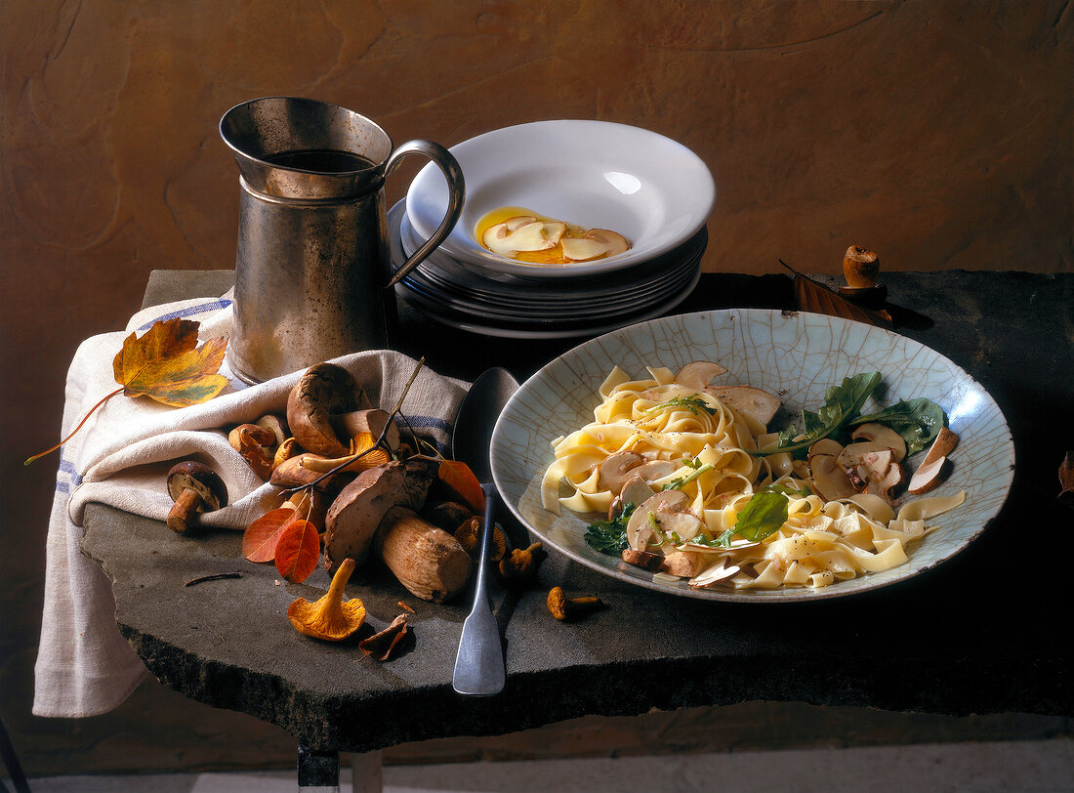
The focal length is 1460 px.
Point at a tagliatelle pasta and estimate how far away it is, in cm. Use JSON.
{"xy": [722, 492], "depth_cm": 89.6}
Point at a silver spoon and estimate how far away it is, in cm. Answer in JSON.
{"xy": [474, 453], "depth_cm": 95.2}
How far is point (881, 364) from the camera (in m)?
0.97
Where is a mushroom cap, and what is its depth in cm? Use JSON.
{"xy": [362, 513], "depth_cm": 85.4}
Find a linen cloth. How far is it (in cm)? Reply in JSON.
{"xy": [140, 488], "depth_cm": 92.5}
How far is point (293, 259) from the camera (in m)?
0.95
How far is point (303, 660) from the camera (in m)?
0.82
